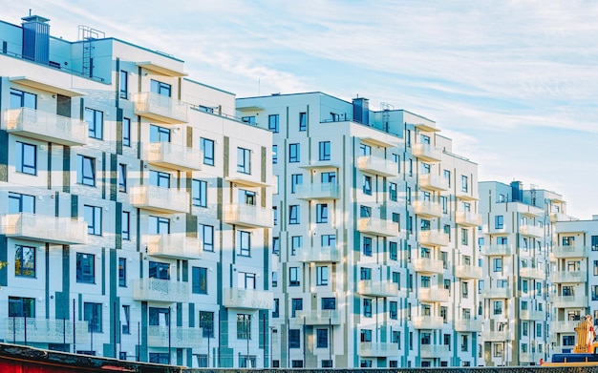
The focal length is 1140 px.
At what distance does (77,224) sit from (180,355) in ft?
39.1

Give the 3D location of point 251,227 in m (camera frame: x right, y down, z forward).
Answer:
(-3.14, 2.73, 75.75)

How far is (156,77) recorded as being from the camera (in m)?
67.8

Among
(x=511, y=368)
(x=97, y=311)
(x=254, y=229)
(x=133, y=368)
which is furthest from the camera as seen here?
(x=254, y=229)

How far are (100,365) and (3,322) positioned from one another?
4138 centimetres

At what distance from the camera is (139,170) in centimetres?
6606

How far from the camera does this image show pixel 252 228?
249 feet

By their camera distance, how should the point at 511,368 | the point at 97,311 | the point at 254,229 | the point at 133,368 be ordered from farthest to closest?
the point at 254,229, the point at 97,311, the point at 511,368, the point at 133,368

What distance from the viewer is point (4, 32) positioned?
60.8 m

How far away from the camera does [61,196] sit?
59.8 metres

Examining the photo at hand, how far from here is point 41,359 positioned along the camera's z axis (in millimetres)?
14953

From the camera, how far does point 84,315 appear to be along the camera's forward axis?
60.4m

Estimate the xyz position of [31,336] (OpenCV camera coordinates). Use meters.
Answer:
(-13.10, 7.33, 55.69)

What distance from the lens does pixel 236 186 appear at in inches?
2940

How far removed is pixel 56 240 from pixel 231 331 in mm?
17723

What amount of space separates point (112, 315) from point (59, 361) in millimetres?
47848

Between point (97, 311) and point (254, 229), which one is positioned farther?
point (254, 229)

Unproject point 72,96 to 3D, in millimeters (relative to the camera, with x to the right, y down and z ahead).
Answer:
(-12051, -4770, 60500)

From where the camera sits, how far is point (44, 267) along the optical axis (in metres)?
58.0

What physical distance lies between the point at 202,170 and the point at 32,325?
1882 cm

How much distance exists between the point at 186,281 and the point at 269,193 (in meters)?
11.3

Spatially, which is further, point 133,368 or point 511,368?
point 511,368

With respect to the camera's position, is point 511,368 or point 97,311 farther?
point 97,311
